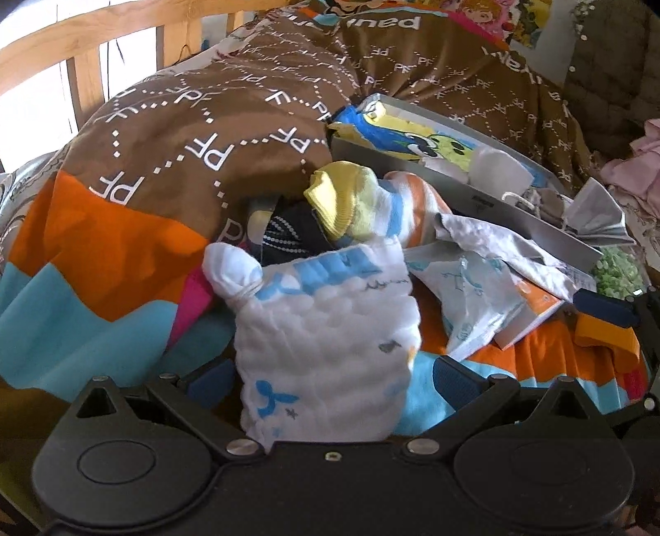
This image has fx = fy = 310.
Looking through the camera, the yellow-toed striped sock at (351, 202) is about 19.9 centimeters away.
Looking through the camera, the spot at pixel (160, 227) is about 16.7 centimeters away.
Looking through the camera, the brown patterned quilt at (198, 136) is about 19.5 centimeters away.
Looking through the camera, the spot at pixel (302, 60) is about 38.8 centimeters away.
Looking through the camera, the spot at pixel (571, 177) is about 44.5 centimeters away.
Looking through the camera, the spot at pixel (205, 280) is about 15.0 centimeters away.
